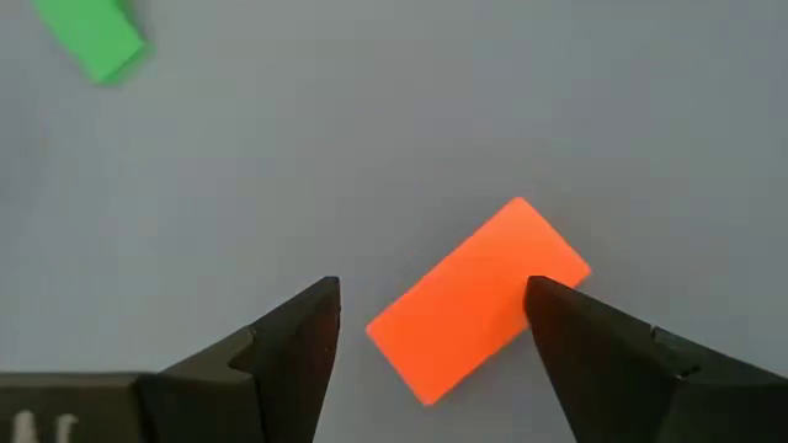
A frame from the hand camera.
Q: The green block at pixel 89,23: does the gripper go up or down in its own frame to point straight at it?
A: To aim directly at the green block at pixel 89,23, the end effector must shift, in its own frame, up.
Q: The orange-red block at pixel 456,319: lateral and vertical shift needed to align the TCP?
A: It needs 0.6 centimetres to the right and 0.9 centimetres down.
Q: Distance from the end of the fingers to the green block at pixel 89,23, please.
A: approx 19.4 centimetres
